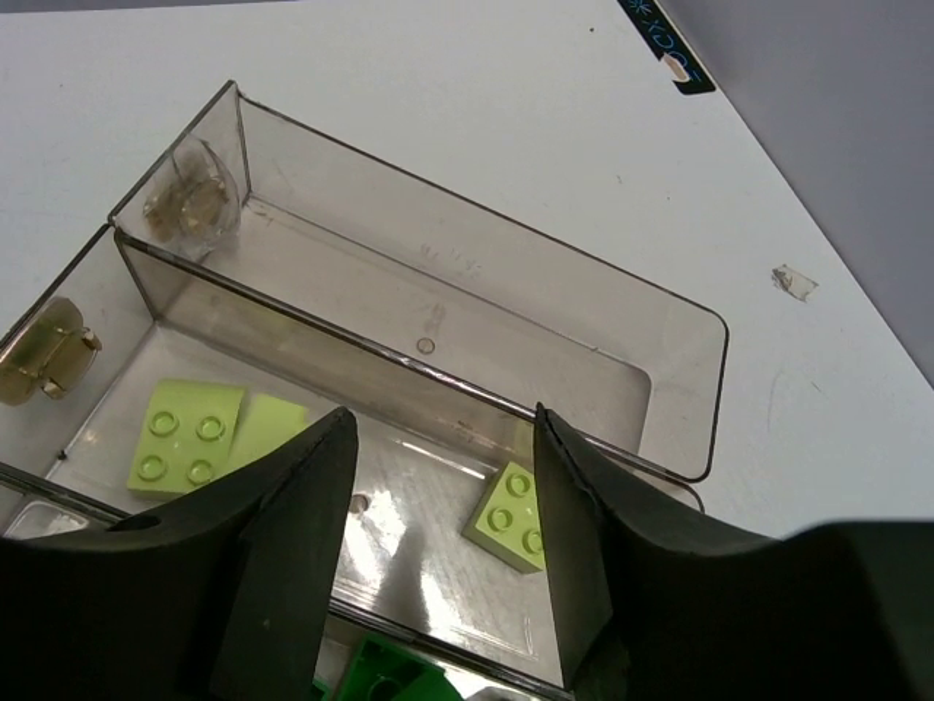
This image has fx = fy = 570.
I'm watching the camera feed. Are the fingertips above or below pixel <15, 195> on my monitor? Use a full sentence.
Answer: In the frame, the fingertips are below pixel <15, 195>.
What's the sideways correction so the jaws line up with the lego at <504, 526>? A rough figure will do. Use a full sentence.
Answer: With respect to the gripper tips, the lateral displacement of the lego at <504, 526> is 2 centimeters to the right.
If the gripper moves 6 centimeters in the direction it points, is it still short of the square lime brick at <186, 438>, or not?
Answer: no
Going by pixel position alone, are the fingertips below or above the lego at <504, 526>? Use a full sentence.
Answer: The fingertips appear above the lego at <504, 526> in the image.
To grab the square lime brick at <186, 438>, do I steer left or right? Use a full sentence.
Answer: In this image, the square lime brick at <186, 438> sits on the gripper's left.
